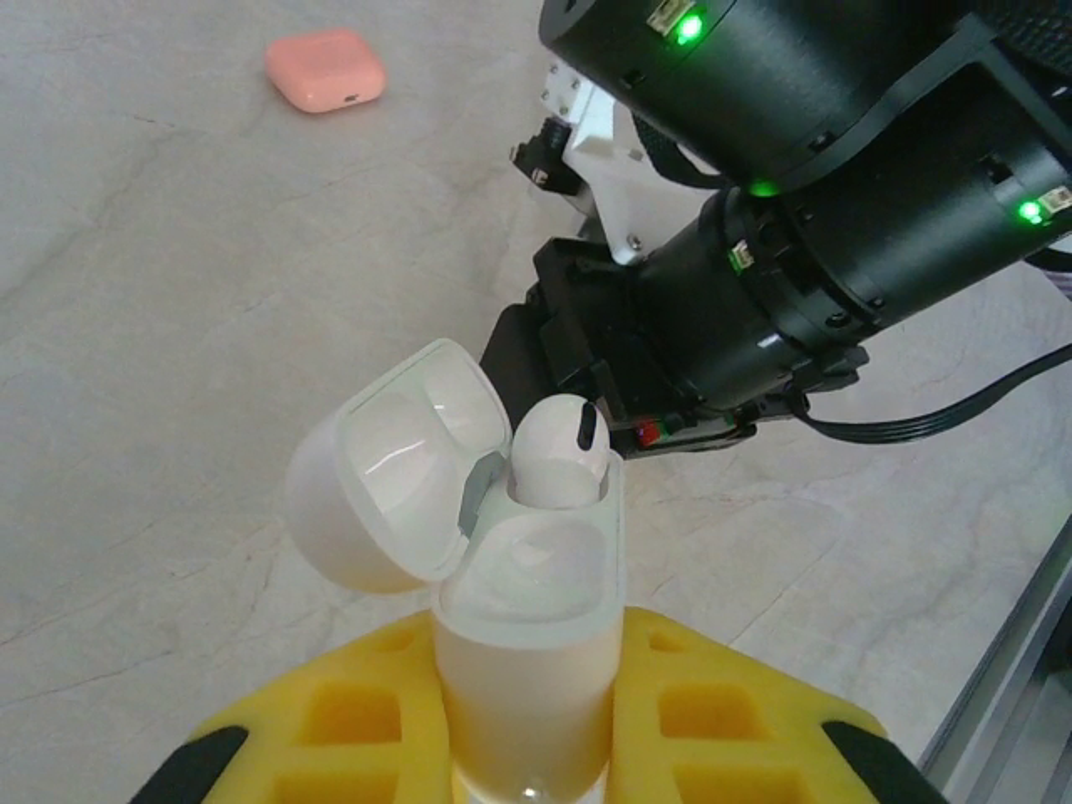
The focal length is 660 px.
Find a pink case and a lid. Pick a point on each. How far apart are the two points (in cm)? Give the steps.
Pink case: at (325, 71), depth: about 34.3 cm
Lid: at (389, 478), depth: about 7.1 cm
Offset in the image plane: about 20.4 cm
Depth offset = 34.3 - 7.1 = 27.2 cm
Straight-line distance = sqrt(offset in the image plane^2 + depth offset^2) = sqrt(20.4^2 + 27.2^2) = 34.0 cm
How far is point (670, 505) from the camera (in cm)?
31.4
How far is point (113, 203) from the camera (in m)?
0.29
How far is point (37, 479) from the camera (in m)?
0.23
